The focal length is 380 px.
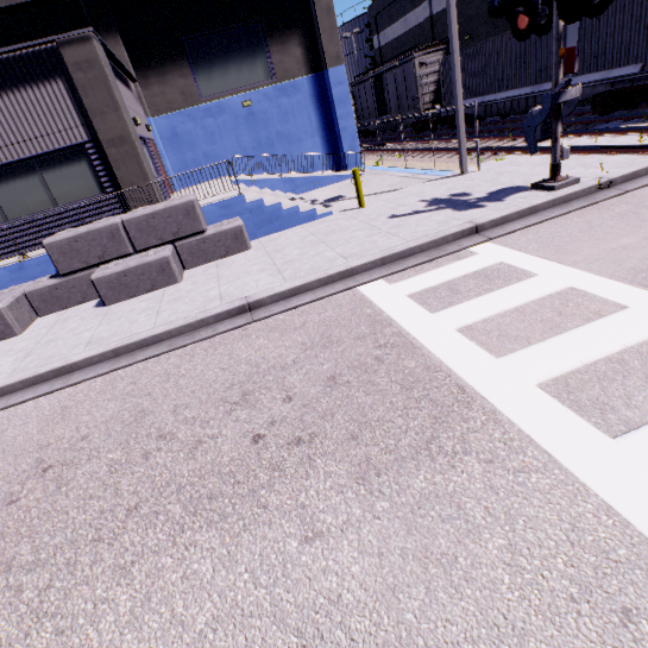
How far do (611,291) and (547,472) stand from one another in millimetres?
3289

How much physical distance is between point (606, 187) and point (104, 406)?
10882 mm

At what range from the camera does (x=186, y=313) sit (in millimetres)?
7527

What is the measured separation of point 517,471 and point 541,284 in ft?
11.5

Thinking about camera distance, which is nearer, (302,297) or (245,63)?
(302,297)

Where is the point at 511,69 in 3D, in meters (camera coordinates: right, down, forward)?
(8.54, -11.68, 17.30)

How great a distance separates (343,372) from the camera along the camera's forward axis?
16.7ft

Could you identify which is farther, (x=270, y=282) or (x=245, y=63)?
(x=245, y=63)

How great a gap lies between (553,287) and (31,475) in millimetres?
7507

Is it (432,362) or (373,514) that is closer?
(373,514)

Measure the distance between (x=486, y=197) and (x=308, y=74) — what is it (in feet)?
46.7

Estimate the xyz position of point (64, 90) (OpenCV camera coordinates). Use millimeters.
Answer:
(-7334, -6597, 9970)

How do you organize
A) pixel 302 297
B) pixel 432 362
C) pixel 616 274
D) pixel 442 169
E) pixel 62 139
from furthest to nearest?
pixel 442 169 → pixel 62 139 → pixel 302 297 → pixel 616 274 → pixel 432 362

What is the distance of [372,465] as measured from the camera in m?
3.72

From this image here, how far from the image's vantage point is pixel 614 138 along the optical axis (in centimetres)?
1180

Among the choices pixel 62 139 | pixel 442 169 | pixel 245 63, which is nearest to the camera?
pixel 62 139

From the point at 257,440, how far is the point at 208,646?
1.87 meters

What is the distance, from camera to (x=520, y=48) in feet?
54.1

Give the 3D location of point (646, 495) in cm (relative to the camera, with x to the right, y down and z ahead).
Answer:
(233, 123, 299)

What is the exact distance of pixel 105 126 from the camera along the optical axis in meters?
10.4

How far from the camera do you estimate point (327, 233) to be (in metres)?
10.2

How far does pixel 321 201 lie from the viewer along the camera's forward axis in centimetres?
1488

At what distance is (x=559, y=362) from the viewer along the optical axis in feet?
14.4
